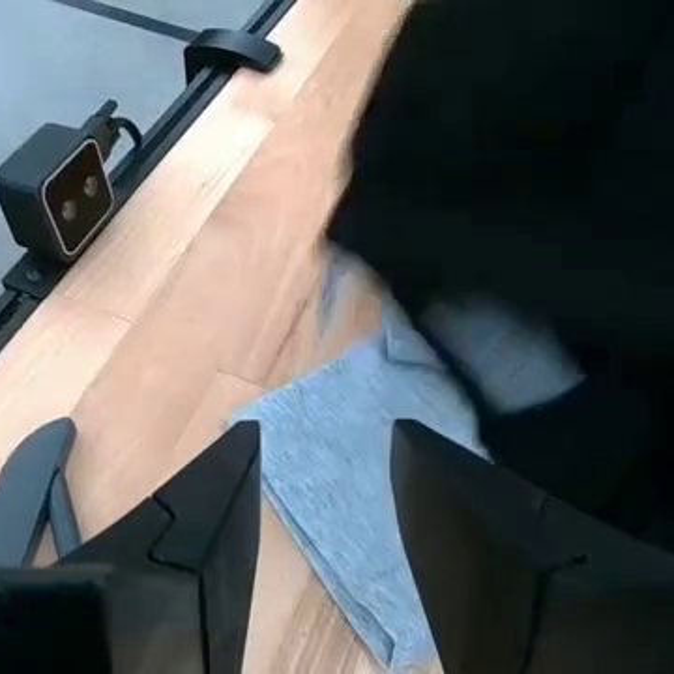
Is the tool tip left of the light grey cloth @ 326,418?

Yes

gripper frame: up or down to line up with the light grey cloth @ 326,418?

Down

